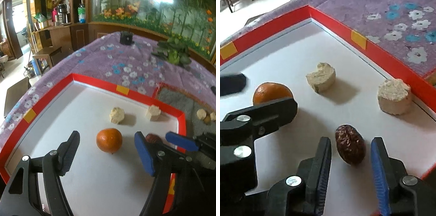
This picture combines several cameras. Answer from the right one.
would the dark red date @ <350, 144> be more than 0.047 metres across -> No.
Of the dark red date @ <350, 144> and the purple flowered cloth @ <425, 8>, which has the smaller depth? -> the dark red date
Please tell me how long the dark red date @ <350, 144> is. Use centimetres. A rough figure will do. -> Somewhere around 3 centimetres.
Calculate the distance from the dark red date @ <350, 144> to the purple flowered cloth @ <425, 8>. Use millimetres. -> Close to 241 millimetres.
